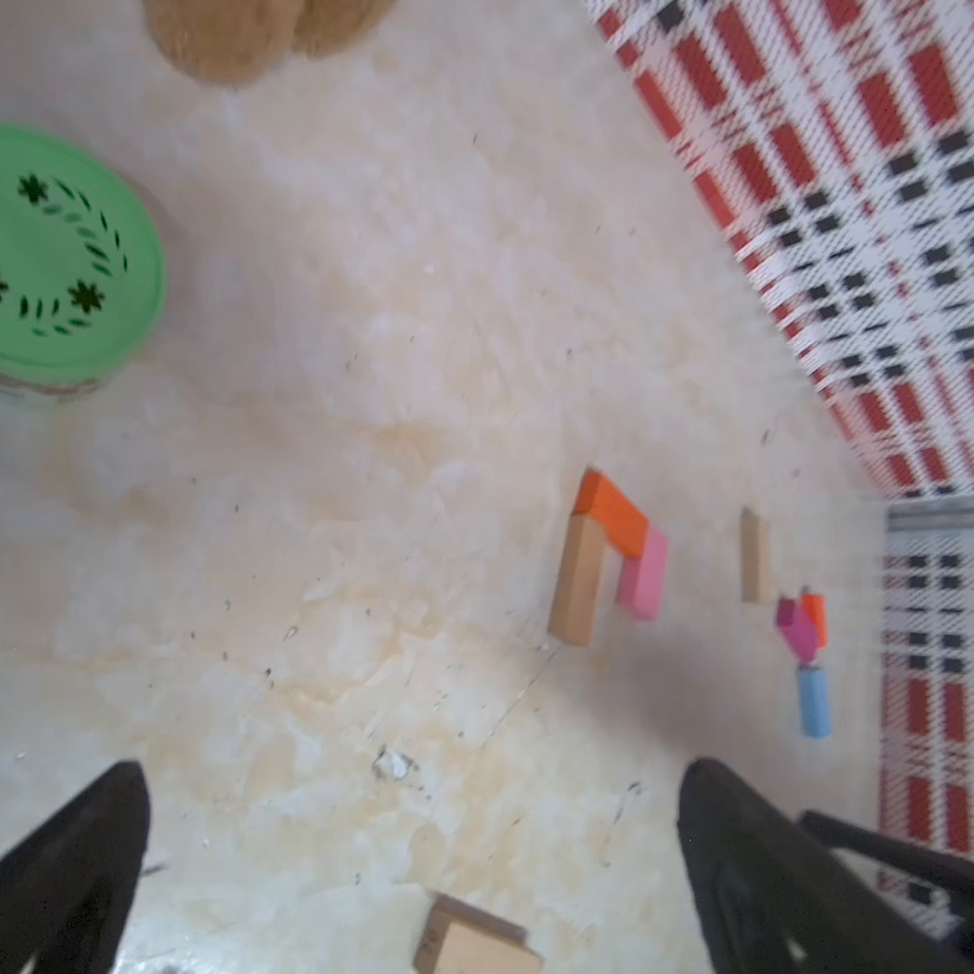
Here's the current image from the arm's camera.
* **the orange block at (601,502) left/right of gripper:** right
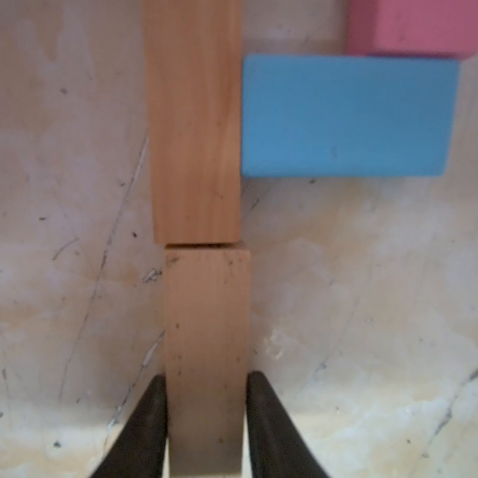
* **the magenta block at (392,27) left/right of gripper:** right
